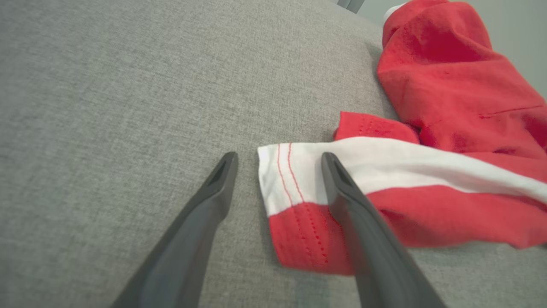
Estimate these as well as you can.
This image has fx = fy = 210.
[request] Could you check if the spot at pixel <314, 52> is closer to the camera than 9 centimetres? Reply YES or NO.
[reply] NO.
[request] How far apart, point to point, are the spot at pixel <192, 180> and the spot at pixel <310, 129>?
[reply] Approximately 75 millimetres.
